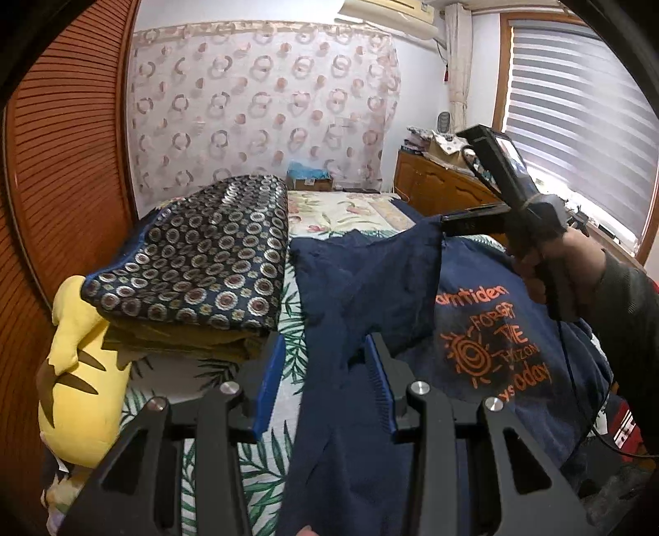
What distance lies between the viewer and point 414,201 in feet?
6.850

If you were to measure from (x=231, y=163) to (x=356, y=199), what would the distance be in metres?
1.092

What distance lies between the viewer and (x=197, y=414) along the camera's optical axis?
6.0 cm

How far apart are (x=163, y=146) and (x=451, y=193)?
2.248 meters

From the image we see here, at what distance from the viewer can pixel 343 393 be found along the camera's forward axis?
188mm

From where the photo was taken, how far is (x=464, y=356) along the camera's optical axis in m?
0.237

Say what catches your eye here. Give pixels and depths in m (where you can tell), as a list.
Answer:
- folded patterned blanket (198, 252): 0.220 m
- navy T-shirt (371, 280)
- yellow plush toy (78, 384)
- wooden wardrobe (62, 165)

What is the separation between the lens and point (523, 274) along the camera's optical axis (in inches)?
8.06

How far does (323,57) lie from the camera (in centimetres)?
147.7

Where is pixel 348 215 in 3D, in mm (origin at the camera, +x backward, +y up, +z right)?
(-1245, 292, 107)

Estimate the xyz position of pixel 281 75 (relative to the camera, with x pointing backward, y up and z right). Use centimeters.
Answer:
(-149.9, 153.5, -35.2)

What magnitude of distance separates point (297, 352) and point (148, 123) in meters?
2.159

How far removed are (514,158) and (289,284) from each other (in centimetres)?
29.3

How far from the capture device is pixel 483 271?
0.382 meters

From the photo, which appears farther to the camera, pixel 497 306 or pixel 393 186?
pixel 393 186

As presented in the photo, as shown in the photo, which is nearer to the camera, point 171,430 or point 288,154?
point 171,430

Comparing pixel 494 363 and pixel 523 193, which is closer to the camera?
pixel 523 193

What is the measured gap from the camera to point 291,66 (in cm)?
147.2
